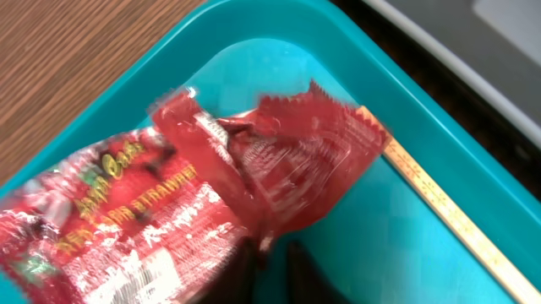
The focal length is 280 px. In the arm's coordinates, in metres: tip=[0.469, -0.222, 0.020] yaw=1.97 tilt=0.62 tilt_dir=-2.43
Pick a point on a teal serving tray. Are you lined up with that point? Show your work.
Teal serving tray: at (247, 47)
Where the gripper would land if lowered vertically: (268, 249)
Error right in the picture ≈ -0.015 m
Error up in the picture ≈ 0.085 m
Picture right, in the arm's axes = (cos(yaw), sin(yaw)) = (cos(1.97), sin(1.97)) = (-0.389, 0.921)
Picture up, in the arm's axes = (-sin(yaw), cos(yaw)) = (-0.921, -0.389)
Move = error right · picture right + error up · picture up = -0.015 · (-0.389, 0.921) + 0.085 · (-0.921, -0.389) = (-0.072, -0.047) m
Target = tip + move = (0.469, -0.222) + (-0.072, -0.047) = (0.397, -0.269) m
Distance to move = √((-0.072)² + (-0.047)²) = 0.086 m
Lined up (within 0.02 m)? 0.086 ≥ 0.02, so no
